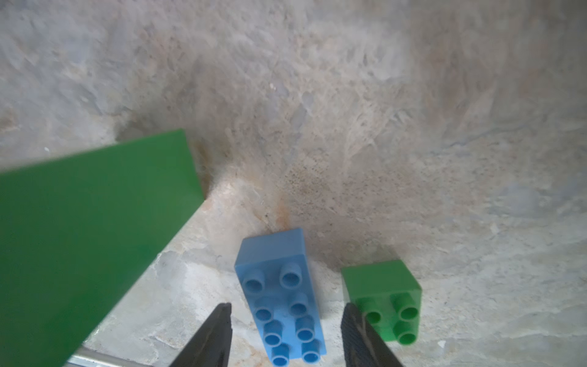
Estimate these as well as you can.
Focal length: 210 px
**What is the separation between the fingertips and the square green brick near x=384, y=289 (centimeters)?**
4.5

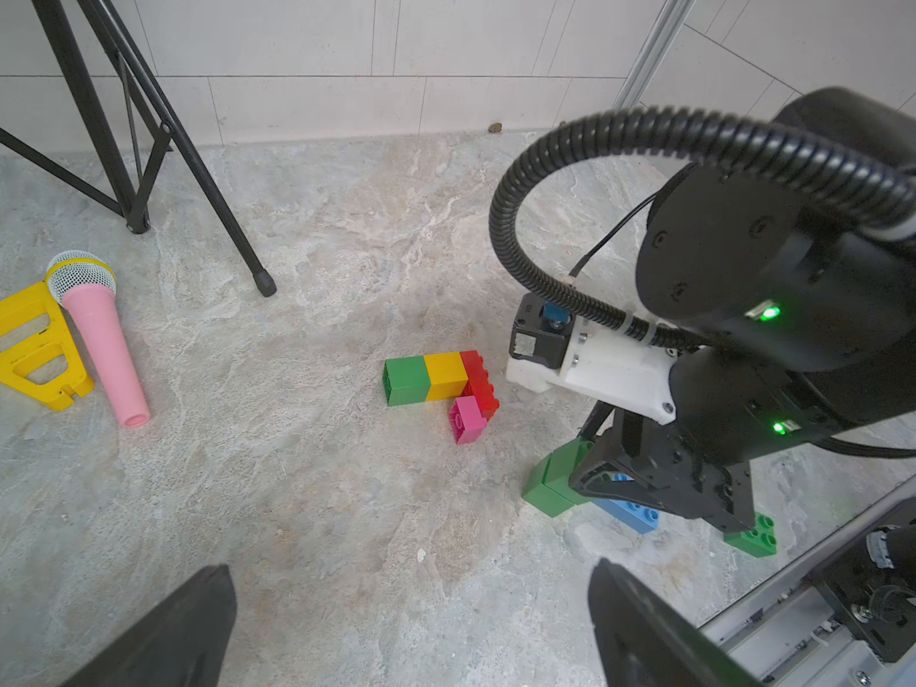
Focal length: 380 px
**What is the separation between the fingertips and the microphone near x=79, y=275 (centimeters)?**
40.2

